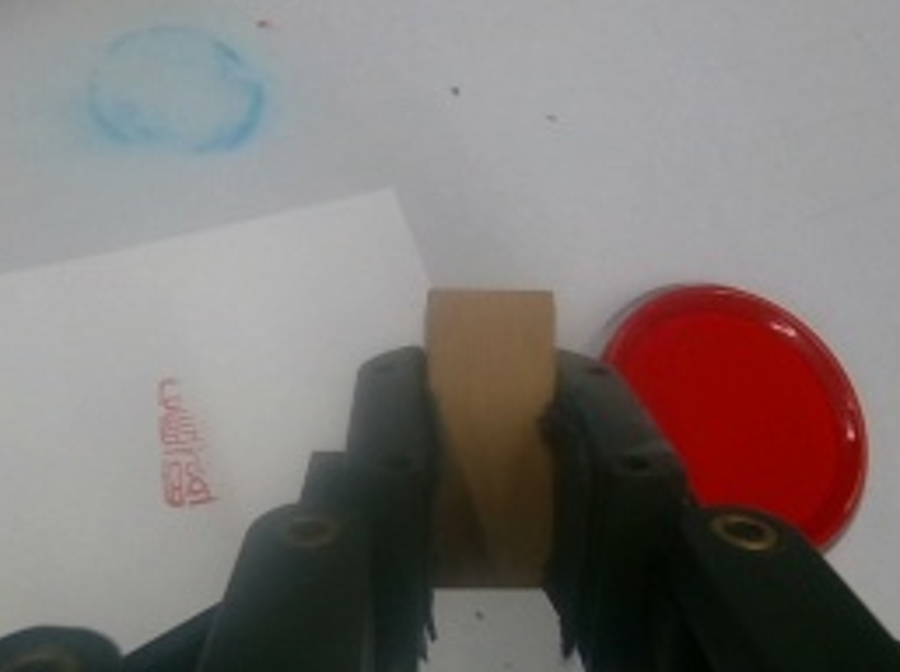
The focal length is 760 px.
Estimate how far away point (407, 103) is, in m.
0.229
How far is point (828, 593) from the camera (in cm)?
6.5
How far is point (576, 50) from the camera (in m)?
0.247
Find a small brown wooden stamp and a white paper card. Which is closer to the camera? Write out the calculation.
Small brown wooden stamp: pixel (488, 432), depth ≈ 9.9 cm
White paper card: pixel (26, 376), depth ≈ 18.3 cm
Compare the depths: 9.9 < 18.3
Answer: small brown wooden stamp
